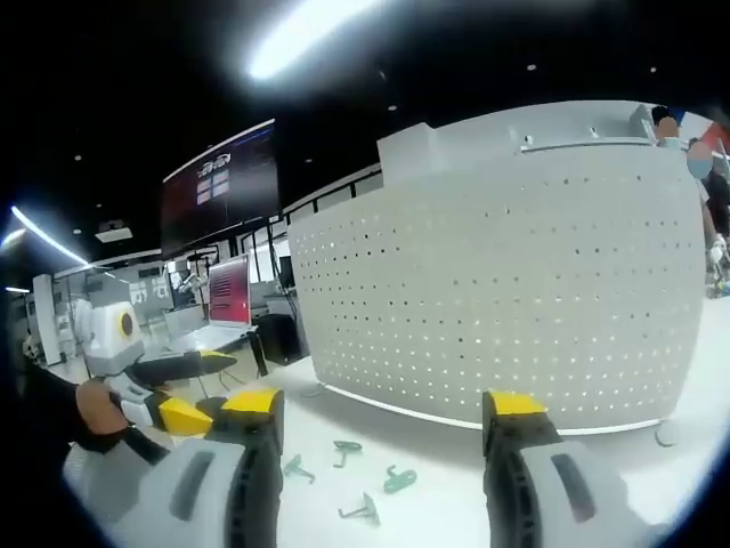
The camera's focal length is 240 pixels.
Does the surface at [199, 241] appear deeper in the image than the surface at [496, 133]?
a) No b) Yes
a)

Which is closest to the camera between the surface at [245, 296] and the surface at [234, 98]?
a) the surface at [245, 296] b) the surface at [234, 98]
a)

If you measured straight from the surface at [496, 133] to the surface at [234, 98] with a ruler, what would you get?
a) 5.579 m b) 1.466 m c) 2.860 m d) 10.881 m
c)

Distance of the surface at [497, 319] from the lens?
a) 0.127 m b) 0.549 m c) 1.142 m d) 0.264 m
d)

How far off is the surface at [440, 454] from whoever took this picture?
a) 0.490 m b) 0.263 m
b)

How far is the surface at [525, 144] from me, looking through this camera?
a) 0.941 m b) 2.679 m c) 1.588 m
c)

